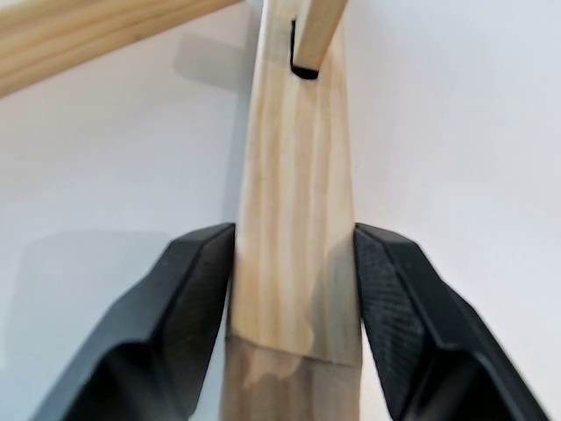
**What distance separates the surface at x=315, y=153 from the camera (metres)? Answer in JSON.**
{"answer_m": 0.102}

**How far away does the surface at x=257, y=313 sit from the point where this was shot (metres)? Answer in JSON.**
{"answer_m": 0.078}

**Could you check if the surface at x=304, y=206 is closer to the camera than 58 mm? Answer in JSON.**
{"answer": false}

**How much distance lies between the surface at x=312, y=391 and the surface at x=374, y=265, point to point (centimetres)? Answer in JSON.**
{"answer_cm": 3.9}

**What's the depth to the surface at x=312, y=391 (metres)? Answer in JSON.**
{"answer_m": 0.073}

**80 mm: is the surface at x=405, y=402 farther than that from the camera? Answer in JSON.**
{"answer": false}

